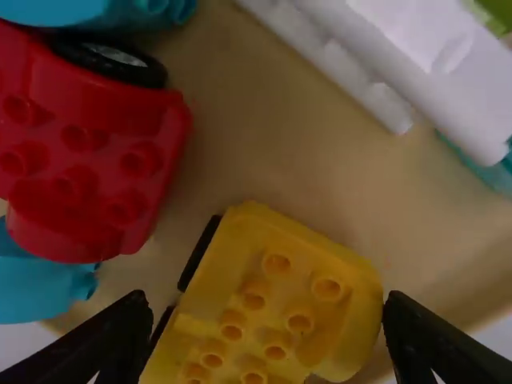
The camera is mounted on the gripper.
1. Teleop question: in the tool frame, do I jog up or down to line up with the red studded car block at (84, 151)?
For pointing at the red studded car block at (84, 151), the required vertical shift in the end effector's frame is up.
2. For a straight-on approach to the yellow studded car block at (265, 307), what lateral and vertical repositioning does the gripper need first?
Move the gripper 0.000 m right and 0.002 m up.
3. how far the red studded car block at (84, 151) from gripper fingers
The fingertips are 0.069 m from the red studded car block at (84, 151).
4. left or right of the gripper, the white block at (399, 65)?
Right, judging by the image.
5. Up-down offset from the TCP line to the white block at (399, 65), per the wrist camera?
It's 0.069 m up.
